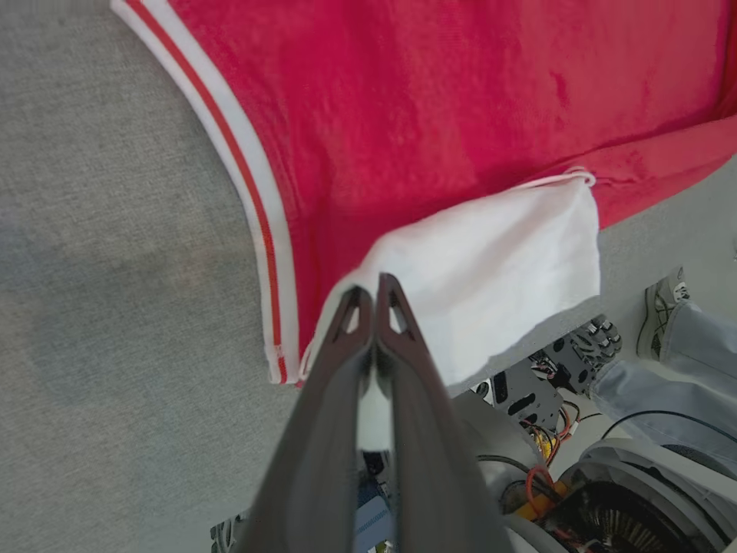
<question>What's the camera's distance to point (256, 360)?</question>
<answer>about 0.182 m</answer>
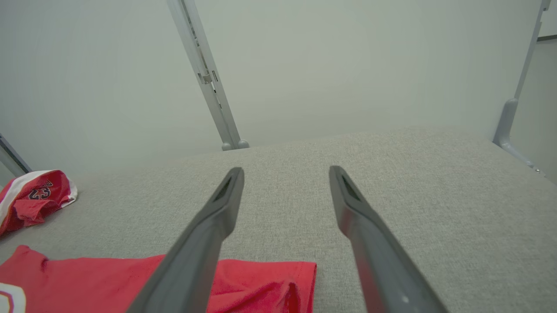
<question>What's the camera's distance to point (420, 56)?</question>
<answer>about 0.644 m</answer>
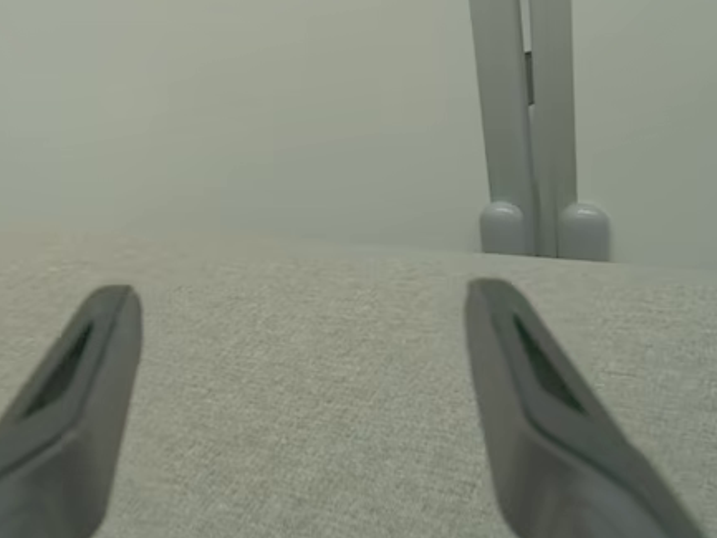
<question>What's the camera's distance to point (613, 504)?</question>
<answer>about 0.081 m</answer>
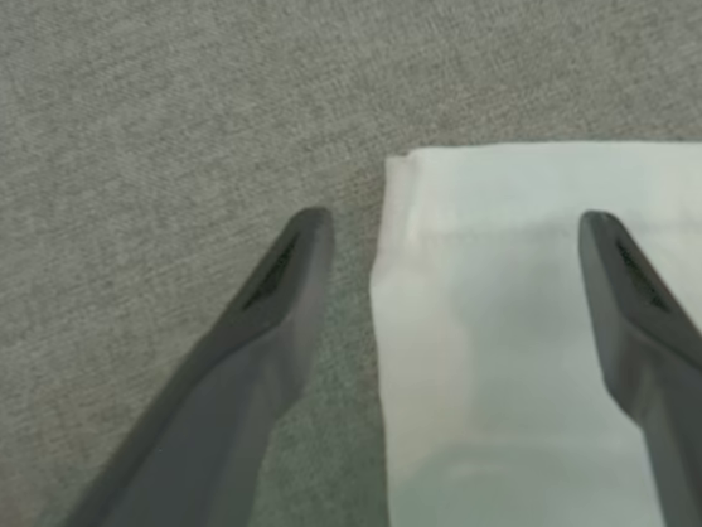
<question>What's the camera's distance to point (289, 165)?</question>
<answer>about 0.124 m</answer>
